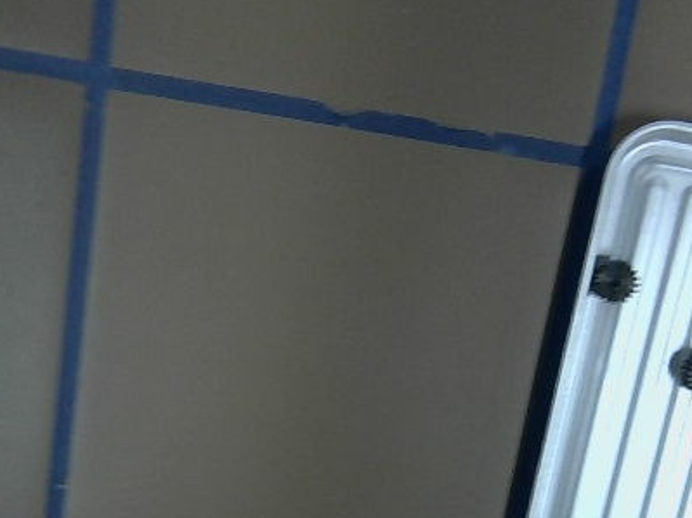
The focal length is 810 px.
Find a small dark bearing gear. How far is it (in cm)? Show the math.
Pixel: (613, 276)
Edges: (593, 275), (637, 285)
Apparent size = √((637 − 593)² + (285 − 275)²) = 45 px
True size ≈ 2.2 cm
Depth = focal length × true size ÷ apparent size = 810 × 2.2 ÷ 45 = 39.6 cm
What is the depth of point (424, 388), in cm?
41.6
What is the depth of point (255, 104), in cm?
38.2
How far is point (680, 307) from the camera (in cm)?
40.8
